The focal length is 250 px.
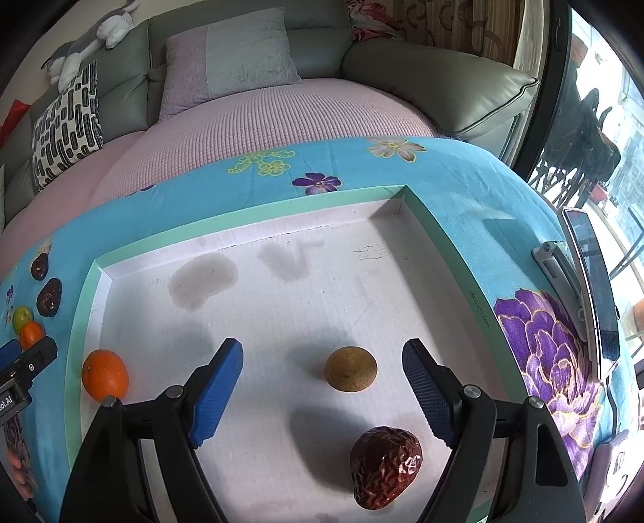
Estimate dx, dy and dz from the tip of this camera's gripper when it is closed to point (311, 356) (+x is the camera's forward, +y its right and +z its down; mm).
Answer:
(12, -6, 11)

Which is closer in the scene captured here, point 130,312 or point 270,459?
point 270,459

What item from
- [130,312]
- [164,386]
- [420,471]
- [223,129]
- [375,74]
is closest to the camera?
[420,471]

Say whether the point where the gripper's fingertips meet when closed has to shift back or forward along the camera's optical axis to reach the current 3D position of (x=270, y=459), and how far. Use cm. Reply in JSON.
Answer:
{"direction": "back", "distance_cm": 2.3}

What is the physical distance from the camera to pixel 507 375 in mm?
106

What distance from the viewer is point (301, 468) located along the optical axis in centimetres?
10.4

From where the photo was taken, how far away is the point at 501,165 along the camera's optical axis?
0.911 feet

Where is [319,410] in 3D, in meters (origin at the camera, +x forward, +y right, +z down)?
(0.123, 0.000, 0.074)

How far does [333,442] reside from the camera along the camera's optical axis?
11.2 cm

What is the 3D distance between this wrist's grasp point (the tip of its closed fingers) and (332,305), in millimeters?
36

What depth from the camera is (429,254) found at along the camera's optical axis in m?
0.175

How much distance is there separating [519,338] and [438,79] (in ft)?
1.657

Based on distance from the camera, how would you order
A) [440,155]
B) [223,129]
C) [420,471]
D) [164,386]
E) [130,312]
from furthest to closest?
[223,129], [440,155], [130,312], [164,386], [420,471]

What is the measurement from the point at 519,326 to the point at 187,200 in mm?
337

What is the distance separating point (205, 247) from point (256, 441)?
15.1 centimetres

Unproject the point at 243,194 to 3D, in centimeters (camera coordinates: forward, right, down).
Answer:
(23.4, -7.9, -8.4)

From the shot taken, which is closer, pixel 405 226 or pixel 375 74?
pixel 405 226

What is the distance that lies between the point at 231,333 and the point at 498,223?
0.264 m

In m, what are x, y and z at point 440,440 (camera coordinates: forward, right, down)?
(0.107, 0.069, 0.094)

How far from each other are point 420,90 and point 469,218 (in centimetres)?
39.2

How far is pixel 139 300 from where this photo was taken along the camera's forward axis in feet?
0.544

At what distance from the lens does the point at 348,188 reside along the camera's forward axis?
0.765 feet

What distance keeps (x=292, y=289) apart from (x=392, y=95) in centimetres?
53.9

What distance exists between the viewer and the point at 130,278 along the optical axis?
0.586 ft

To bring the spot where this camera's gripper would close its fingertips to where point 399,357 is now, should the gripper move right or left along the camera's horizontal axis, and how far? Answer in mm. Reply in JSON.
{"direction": "right", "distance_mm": 46}

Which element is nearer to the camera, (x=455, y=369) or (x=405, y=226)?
(x=455, y=369)

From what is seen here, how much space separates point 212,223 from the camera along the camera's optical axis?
0.175 m
